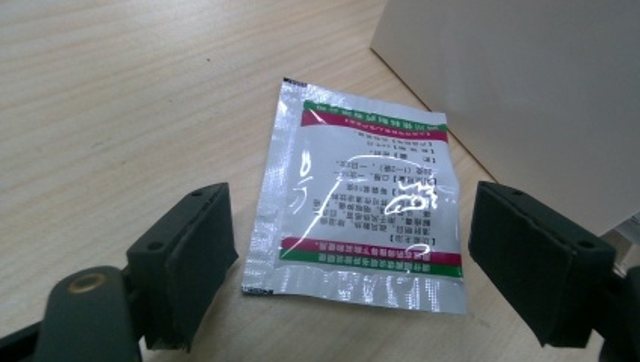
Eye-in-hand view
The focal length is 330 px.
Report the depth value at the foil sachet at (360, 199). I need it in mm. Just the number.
111
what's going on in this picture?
two black gripper fingers are on either side of a shiny packet with red and green stripes, which lies on a light wood-grain surface near a plain pale box-like object.
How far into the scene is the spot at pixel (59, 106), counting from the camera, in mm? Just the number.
114
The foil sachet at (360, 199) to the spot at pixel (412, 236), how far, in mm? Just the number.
21
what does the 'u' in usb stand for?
universal
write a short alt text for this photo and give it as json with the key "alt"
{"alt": "a silver packet with printed text lying on a wood-grain surface between two black gripper fingers"}
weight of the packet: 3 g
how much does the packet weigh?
3 g
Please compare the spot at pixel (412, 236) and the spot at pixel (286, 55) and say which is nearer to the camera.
spot at pixel (412, 236)
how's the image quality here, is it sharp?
it's a bit soft and grainy, with bright glare on the shiny part in the middle.
